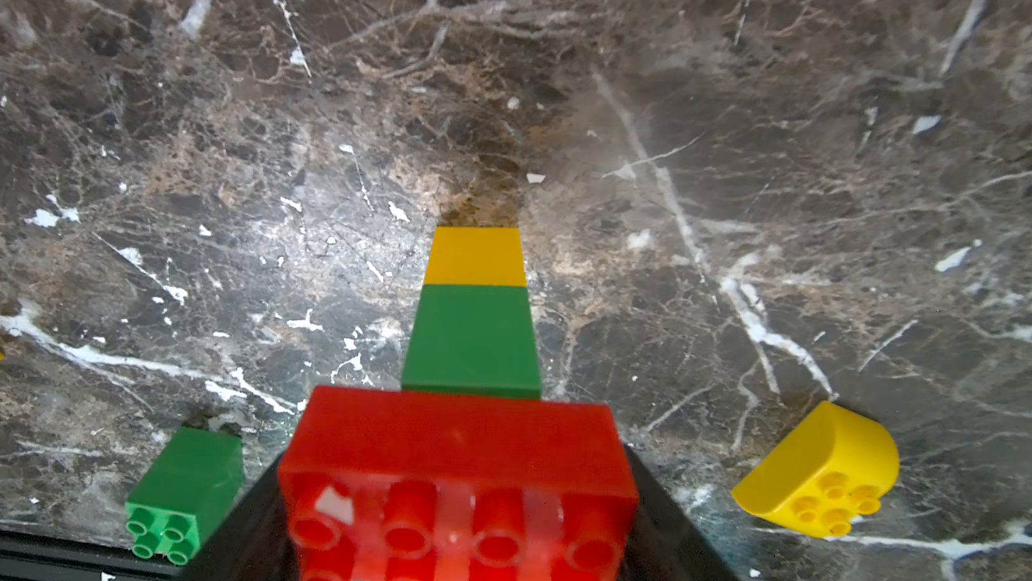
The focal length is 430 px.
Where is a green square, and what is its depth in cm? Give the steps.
Pixel: (471, 339)
Opposite edges: (411, 335), (535, 343)
Size in the image = √((535 − 411)² + (343 − 335)²) = 124 px
True size ≈ 3.1 cm
Distance from the camera = focal length × true size / size in the image = 430 × 3.1 / 124 = 10.8 cm
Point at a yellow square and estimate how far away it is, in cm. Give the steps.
Pixel: (473, 254)
Opposite edges: (430, 256), (522, 257)
Size in the image = √((522 − 430)² + (257 − 256)²) = 92 px
True size ≈ 3.1 cm
Distance from the camera = focal length × true size / size in the image = 430 × 3.1 / 92 = 14.5 cm
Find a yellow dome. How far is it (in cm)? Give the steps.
Pixel: (819, 474)
Opposite edges: (780, 525), (880, 425)
Size in the image = √((880 − 780)² + (525 − 425)²) = 141 px
True size ≈ 5.9 cm
Distance from the camera = focal length × true size / size in the image = 430 × 5.9 / 141 = 18.0 cm
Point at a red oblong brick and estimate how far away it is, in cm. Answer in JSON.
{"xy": [458, 481], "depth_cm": 7.4}
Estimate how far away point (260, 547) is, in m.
0.071
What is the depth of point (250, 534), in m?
0.069
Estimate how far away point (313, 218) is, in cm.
16.6
